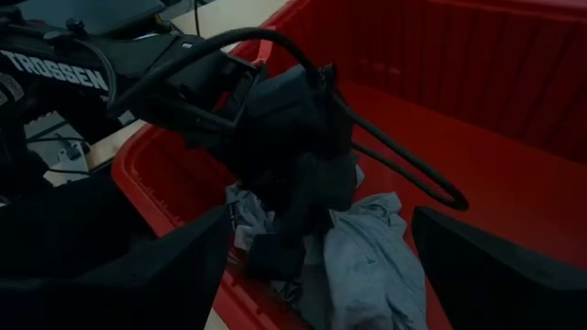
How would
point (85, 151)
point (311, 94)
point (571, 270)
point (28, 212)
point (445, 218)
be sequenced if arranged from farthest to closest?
point (85, 151), point (28, 212), point (311, 94), point (445, 218), point (571, 270)

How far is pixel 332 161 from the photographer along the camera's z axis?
251 mm

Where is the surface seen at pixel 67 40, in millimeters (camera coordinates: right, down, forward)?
(-181, -100, 234)

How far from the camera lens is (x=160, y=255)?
0.07m

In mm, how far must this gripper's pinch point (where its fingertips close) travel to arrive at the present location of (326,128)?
123

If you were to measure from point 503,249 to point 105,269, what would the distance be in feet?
0.30

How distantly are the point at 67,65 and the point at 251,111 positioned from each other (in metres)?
0.15

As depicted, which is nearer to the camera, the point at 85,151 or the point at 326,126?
the point at 326,126

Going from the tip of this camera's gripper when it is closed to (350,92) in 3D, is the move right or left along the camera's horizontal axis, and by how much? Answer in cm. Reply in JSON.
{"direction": "right", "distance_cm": 9.1}

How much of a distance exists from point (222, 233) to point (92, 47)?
227 mm

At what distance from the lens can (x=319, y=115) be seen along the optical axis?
21.7 cm

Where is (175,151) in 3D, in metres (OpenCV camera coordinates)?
(-0.138, -0.017, 0.345)

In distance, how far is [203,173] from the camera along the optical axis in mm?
383

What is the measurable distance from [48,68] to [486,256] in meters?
0.32

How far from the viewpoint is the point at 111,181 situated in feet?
1.48

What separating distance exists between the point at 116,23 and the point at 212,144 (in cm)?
83.1

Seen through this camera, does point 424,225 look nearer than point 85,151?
Yes

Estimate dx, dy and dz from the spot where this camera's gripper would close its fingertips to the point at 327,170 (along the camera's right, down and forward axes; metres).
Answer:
(0.018, -0.015, 0.142)

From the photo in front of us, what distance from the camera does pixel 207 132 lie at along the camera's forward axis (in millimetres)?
228

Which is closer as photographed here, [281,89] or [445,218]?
[445,218]

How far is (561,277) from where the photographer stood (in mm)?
59

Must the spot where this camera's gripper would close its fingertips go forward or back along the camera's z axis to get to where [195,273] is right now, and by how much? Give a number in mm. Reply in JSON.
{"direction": "back", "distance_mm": 32}

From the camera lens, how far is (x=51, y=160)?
25.75 inches

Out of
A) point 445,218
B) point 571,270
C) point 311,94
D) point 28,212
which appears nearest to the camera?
point 571,270

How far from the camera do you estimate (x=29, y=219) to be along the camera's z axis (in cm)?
40.7

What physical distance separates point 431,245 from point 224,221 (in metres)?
0.07

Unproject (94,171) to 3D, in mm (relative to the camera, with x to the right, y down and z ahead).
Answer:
(-425, 12, 629)
